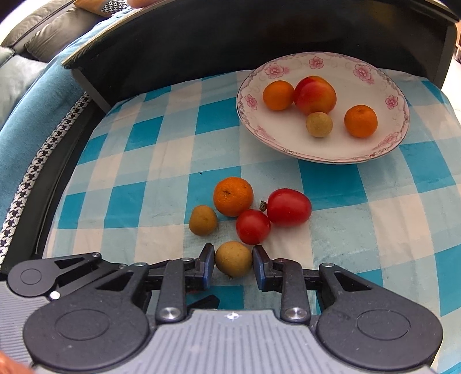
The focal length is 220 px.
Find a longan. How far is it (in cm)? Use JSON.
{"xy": [233, 259], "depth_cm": 13.1}
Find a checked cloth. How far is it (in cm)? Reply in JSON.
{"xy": [130, 184], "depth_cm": 24.1}
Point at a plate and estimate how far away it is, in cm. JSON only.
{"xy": [323, 150], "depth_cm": 18.0}
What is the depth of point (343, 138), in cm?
18.1
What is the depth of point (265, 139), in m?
0.172
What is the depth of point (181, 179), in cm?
22.4
